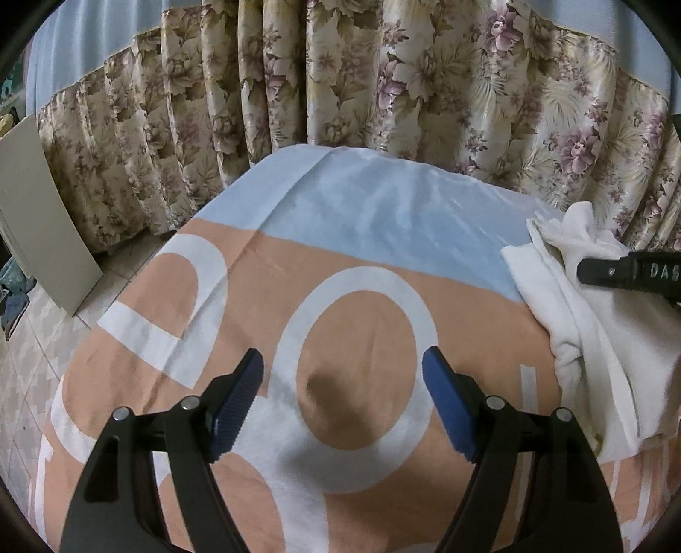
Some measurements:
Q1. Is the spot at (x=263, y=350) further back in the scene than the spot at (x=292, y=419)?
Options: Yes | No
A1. Yes

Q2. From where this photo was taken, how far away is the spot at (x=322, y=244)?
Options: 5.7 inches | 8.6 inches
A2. 8.6 inches

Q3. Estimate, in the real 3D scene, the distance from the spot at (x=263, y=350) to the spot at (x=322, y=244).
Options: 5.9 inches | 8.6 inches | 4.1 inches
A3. 4.1 inches

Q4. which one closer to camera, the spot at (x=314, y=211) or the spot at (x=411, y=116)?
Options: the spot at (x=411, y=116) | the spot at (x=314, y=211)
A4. the spot at (x=314, y=211)

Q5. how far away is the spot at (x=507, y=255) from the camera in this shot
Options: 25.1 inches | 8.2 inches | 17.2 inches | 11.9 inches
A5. 8.2 inches

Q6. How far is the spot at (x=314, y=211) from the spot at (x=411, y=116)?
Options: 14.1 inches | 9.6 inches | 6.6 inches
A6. 14.1 inches

